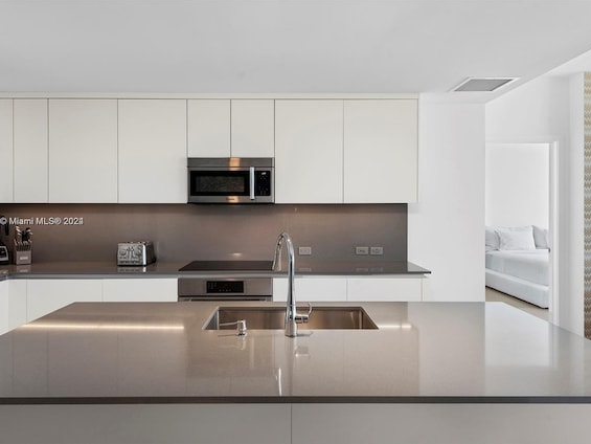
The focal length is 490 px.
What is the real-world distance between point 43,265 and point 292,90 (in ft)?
7.92

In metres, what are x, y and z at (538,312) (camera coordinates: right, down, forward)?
(3.13, 1.17, 6.44)

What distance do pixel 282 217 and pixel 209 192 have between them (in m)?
0.70

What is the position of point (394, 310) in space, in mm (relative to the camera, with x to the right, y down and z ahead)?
(455, 405, 2269)

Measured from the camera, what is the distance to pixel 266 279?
3555mm

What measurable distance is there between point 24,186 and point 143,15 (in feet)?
7.18

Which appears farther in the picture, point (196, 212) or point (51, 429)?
point (196, 212)

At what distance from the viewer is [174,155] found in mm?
3858

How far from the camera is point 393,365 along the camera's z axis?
1.44 meters

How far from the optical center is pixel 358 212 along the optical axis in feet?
13.9

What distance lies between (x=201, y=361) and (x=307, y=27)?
1.75 meters

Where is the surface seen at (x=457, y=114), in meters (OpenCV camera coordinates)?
(1.39, -0.92, 4.27)

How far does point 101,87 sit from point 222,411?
3081 millimetres

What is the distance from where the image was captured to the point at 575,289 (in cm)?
505

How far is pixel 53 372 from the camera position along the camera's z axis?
4.47 feet

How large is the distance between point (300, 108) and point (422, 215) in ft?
4.61

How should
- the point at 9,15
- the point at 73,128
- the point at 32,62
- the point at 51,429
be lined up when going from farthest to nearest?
the point at 73,128 > the point at 32,62 > the point at 9,15 > the point at 51,429

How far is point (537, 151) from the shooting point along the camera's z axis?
9078mm

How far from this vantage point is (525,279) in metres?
7.13

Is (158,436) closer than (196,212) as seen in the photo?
Yes

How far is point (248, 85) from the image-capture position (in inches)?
142

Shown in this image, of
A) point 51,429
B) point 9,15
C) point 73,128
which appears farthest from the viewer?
point 73,128

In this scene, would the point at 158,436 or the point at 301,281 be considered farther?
the point at 301,281
